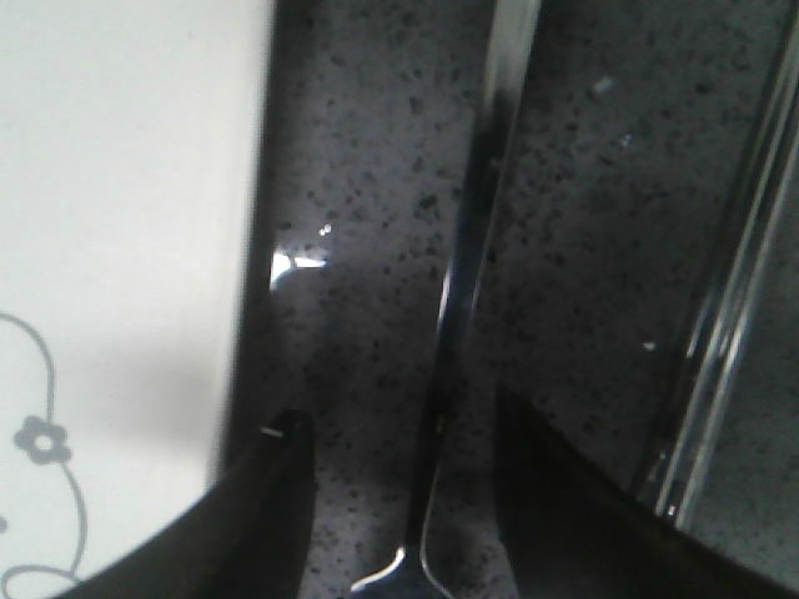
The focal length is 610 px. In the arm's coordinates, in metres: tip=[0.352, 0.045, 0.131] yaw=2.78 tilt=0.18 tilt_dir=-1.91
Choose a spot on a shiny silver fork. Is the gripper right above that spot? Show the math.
Shiny silver fork: pixel (406, 579)
Spot straight below the gripper: (410, 413)
Offset right in the image ≈ -0.002 m
Offset up in the image ≈ -0.041 m
Image right, in the arm's axes = (cos(yaw), sin(yaw)) = (cos(2.78), sin(2.78)) = (-0.935, 0.354)
Image up, in the arm's axes = (-sin(yaw), cos(yaw)) = (-0.354, -0.935)
Move = offset right * image right + offset up * image up = -0.002 * (-0.935, 0.354) + (-0.041) * (-0.354, -0.935) = (0.016, 0.038) m
Target = tip + move = (0.352, 0.045) + (0.016, 0.038) = (0.368, 0.083) m
Distance to move = sqrt(0.016^2 + 0.038^2) = 0.041 m
Lined up (within 0.02 m)? 0.041 >= 0.02, so no
